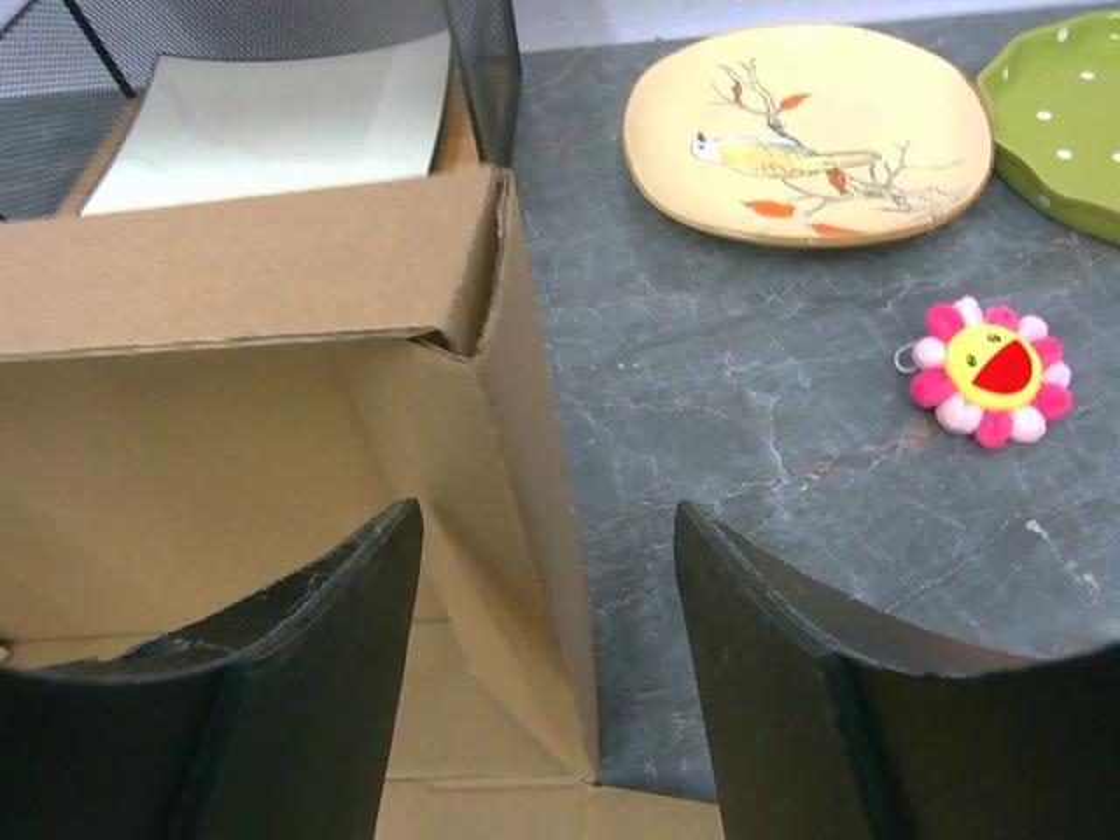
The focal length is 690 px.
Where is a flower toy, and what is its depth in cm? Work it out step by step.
Position in the image: (993, 375)
Edge pixels: (927, 316), (1047, 422)
Size in pixels = sqrt((1047 - 927)^2 + (422 - 316)^2) = 160 px
True size: about 6.5 cm
Depth = focal length * true size / size in pixels = 690 * 6.5 / 160 = 28.0 cm
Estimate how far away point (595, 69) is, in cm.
47.5
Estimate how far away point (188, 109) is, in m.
0.444
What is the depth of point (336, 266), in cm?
12.6
